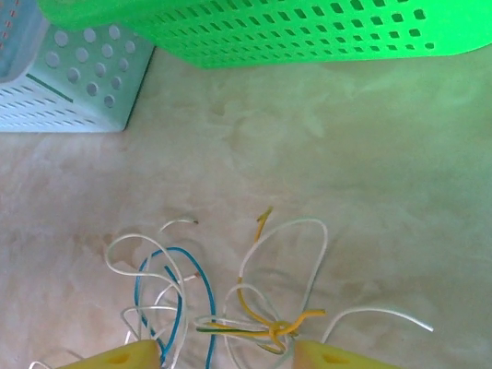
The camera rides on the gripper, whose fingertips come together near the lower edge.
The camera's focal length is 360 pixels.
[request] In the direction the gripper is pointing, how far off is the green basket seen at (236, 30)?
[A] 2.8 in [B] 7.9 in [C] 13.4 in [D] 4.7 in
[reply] [D] 4.7 in
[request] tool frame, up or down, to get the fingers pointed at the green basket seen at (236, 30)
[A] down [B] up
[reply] [B] up
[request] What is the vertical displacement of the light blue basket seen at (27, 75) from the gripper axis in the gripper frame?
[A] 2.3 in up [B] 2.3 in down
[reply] [A] 2.3 in up
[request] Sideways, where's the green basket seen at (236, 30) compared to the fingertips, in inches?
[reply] 0.2 in right
